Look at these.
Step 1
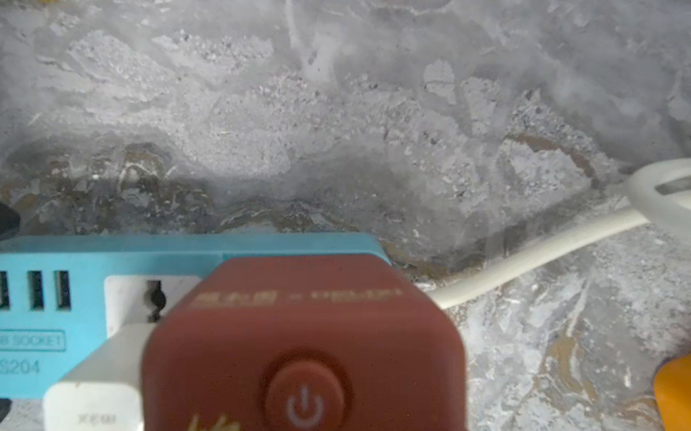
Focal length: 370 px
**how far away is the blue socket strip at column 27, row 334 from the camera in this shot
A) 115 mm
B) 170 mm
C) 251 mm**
A)

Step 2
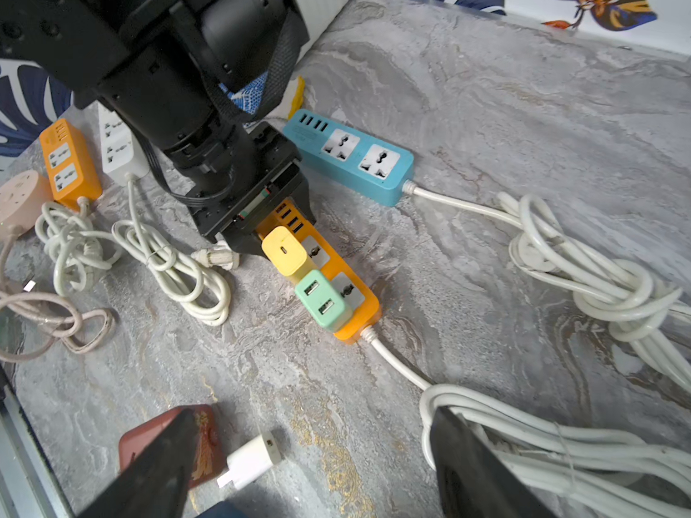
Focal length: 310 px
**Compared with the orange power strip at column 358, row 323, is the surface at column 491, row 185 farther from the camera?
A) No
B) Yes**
B)

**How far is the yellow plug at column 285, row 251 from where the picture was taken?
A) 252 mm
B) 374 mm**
A)

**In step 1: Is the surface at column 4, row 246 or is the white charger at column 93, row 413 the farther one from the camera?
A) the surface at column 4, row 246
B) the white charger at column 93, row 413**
A)

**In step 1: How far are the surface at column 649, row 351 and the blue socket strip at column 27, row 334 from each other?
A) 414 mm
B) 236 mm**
B)

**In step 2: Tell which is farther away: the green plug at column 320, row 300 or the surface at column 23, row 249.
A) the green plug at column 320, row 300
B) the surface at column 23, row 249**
B)

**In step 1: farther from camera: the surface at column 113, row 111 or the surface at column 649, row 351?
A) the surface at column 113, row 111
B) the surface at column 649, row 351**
B)

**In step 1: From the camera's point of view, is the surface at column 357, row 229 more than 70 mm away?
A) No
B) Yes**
B)

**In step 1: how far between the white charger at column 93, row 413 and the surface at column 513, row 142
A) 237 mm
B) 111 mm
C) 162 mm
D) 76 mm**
C)

